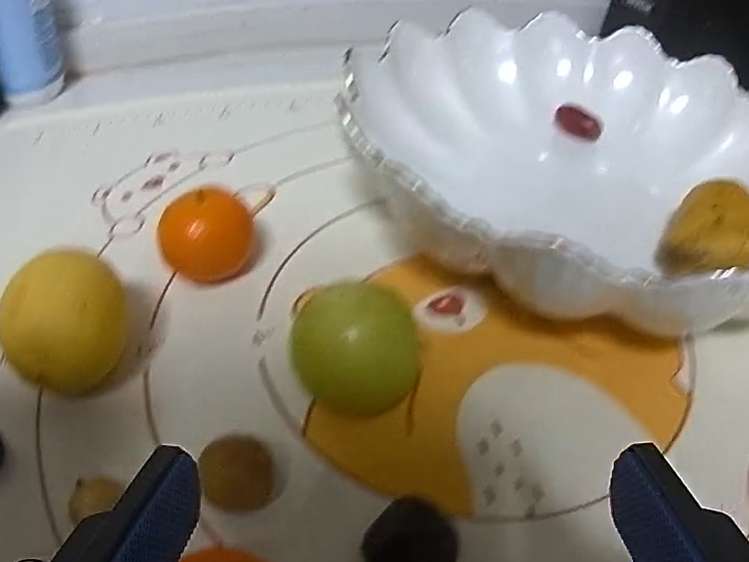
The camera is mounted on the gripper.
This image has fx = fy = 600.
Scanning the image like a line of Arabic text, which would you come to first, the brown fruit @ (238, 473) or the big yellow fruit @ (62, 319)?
The brown fruit.
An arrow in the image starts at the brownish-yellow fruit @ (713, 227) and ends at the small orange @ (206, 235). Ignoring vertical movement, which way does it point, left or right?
Left.
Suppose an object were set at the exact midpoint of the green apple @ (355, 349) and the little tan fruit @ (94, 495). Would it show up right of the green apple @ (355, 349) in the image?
No.
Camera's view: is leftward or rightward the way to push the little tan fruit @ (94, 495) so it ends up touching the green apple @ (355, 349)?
Rightward.
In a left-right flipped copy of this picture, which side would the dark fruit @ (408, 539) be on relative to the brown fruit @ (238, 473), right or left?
Left.
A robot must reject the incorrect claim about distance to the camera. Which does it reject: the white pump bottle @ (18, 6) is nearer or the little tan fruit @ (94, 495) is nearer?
The white pump bottle is nearer.
